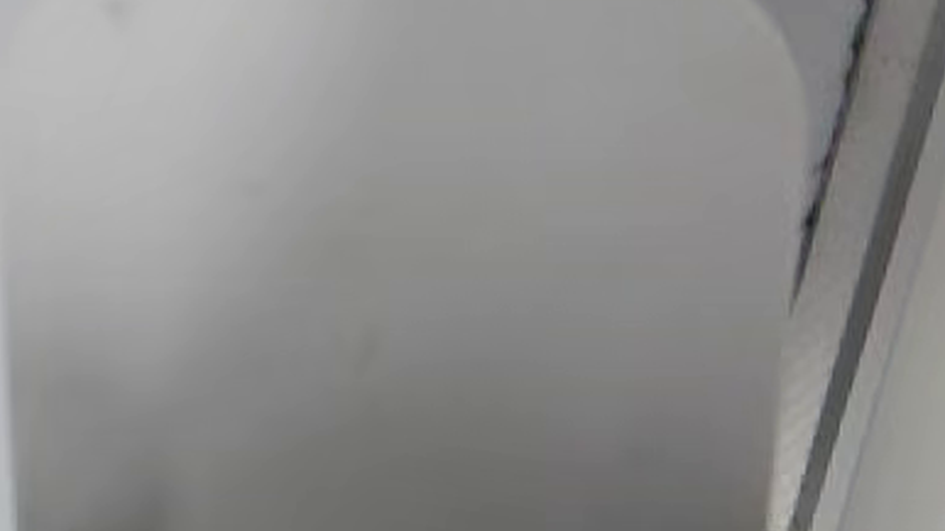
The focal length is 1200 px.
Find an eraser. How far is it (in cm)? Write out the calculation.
Pixel: (390, 373)
Edge pixels: (13, 457), (769, 457)
Apparent size = 769 - 13 = 756 px
Actual size ~ 6.2 cm
Distance from the camera = focal length * actual size / apparent size = 1200 * 6.2 / 756 = 9.8 cm
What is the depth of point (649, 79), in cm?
9.0
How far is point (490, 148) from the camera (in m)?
0.09
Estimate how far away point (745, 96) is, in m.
0.09
